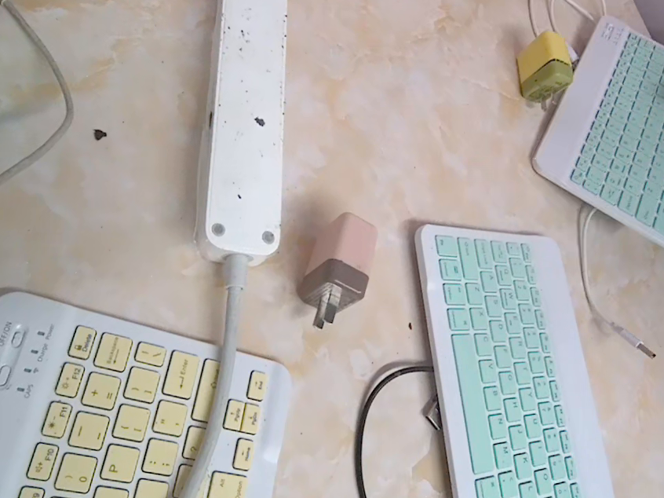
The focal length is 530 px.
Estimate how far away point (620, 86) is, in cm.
53.4
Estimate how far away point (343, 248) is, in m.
0.29
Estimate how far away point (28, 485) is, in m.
0.23
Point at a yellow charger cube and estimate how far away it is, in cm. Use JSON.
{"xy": [543, 62], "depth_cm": 46.8}
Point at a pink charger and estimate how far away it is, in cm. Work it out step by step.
Pixel: (334, 281)
Edges: (317, 326), (359, 217)
Apparent size = √((359 − 317)² + (326 − 217)²) = 117 px
True size ≈ 6.3 cm
Distance = focal length × true size / apparent size = 530 × 6.3 / 117 = 28.5 cm
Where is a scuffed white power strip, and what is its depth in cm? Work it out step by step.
Pixel: (240, 183)
Edges: (210, 85), (283, 88)
Apparent size = √((283 − 210)² + (88 − 85)²) = 73 px
True size ≈ 4.4 cm
Distance = focal length × true size / apparent size = 530 × 4.4 / 73 = 31.9 cm
